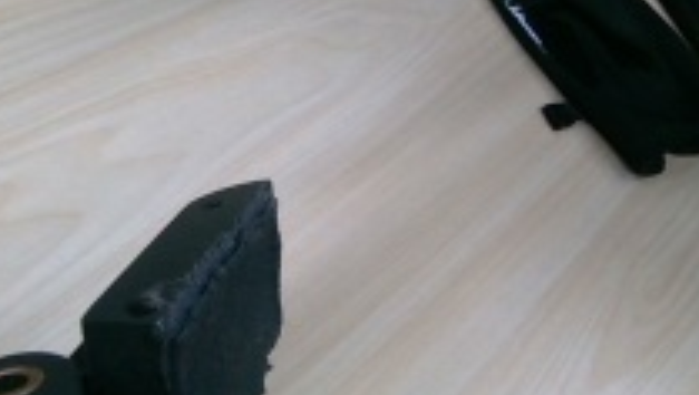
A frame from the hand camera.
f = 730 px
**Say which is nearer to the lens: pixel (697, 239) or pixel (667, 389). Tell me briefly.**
I'd say pixel (667, 389).

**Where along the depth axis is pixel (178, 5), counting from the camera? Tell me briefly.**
Around 0.308 m.

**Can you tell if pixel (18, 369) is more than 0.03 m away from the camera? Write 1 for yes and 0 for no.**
1

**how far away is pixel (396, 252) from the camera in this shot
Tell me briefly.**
0.275 m.

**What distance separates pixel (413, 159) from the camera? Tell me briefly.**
I'd estimate 0.299 m.

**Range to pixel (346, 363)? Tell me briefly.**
I'd estimate 0.248 m.

